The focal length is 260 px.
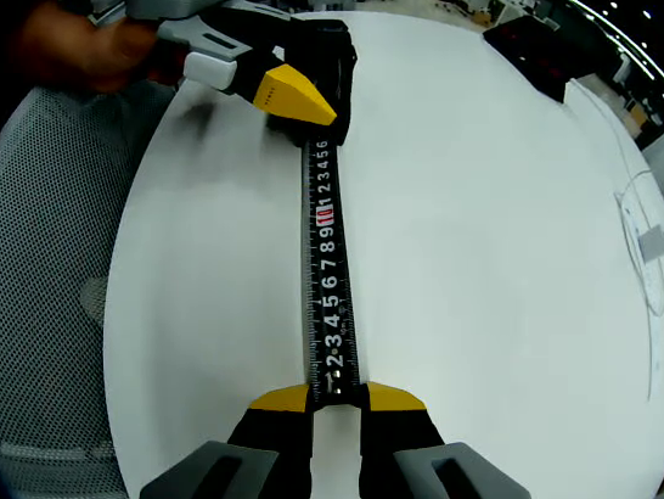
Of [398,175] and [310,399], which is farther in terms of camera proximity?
[398,175]

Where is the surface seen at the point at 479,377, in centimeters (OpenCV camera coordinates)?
(8.8, 7.6, 12.1)

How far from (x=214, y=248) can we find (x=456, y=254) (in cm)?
15.4

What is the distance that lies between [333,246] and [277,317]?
0.050 metres

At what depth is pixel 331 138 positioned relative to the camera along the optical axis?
172mm

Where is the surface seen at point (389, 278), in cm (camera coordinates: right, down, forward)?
(3.3, 1.6, 14.5)

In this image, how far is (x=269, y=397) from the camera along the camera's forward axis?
8.4cm

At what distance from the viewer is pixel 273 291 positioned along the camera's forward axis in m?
0.142

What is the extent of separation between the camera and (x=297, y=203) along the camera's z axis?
0.538 feet

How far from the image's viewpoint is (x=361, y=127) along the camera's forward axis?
0.627ft

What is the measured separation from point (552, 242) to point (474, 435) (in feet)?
0.517

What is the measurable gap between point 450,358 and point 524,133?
24.3cm

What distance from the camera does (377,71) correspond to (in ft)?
0.740

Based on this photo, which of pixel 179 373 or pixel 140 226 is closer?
pixel 179 373

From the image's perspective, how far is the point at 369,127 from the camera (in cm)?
19.1

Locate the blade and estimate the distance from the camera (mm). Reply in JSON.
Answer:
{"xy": [326, 251], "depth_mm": 129}

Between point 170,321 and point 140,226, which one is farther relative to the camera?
point 140,226

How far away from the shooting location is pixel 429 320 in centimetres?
13.5
